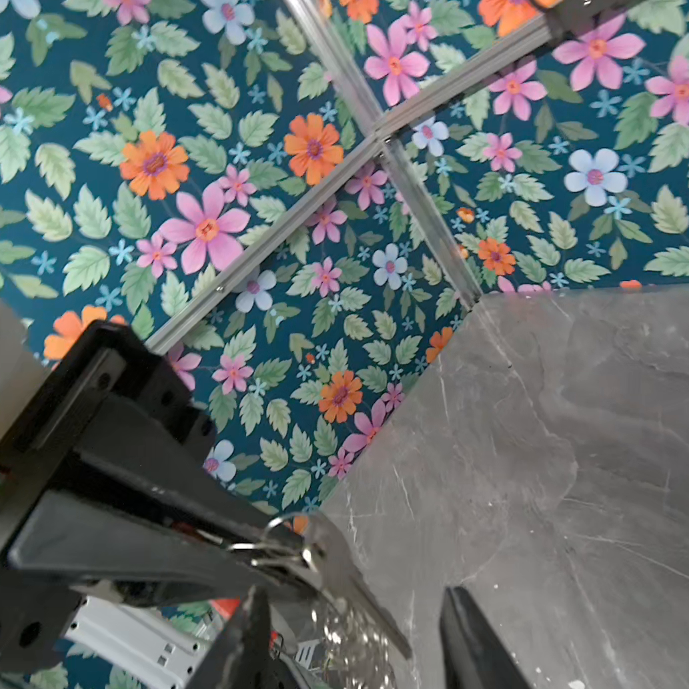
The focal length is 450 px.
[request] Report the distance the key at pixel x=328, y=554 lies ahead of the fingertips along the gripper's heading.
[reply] 0.03m
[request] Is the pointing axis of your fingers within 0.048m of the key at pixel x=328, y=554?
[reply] yep
